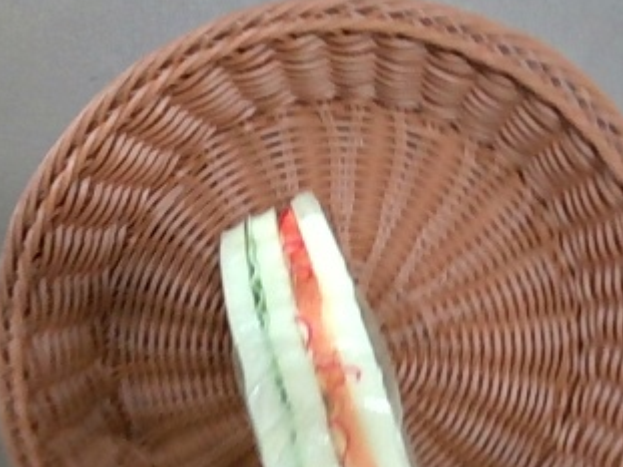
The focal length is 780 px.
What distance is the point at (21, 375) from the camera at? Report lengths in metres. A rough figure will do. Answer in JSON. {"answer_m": 0.31}
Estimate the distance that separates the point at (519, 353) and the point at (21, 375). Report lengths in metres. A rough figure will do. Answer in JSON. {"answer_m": 0.22}
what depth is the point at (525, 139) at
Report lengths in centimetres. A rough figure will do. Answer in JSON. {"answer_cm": 33}
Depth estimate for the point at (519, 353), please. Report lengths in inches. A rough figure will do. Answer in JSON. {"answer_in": 14}
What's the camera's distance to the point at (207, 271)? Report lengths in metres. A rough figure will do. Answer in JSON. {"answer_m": 0.35}
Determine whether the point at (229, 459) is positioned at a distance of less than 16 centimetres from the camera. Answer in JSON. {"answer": false}
